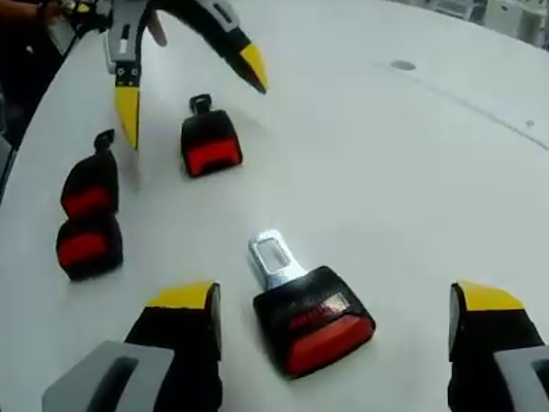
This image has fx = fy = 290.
Between the surface at 411,192 and the surface at 154,151, the more distant from the lens is the surface at 154,151.
Looking through the camera, the surface at 456,68 is about 15.9 inches away.
The camera is separated from the surface at 444,283 by 6.2 inches.
From the viewpoint of this photo, the surface at 520,214 is 7.0 inches away.
The surface at 472,176 sits 8.5 inches from the camera.
